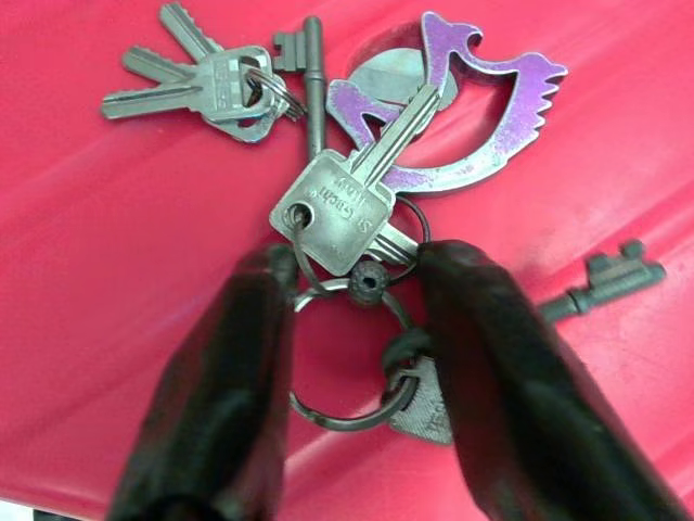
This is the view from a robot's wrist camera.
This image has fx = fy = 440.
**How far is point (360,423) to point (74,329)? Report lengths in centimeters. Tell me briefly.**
Measured point to point, point (360,423) and point (74,329) are 7.6 cm apart.

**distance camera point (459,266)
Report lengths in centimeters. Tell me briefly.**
Relative to the camera, point (459,266) sits at a depth of 9.1 cm.

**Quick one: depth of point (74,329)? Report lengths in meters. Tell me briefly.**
Relative to the camera, point (74,329) sits at a depth of 0.110 m.

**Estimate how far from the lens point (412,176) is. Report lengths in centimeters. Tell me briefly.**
Point (412,176) has a depth from the camera of 10.5 cm.

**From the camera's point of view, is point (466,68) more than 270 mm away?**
no

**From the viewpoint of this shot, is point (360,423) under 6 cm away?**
no

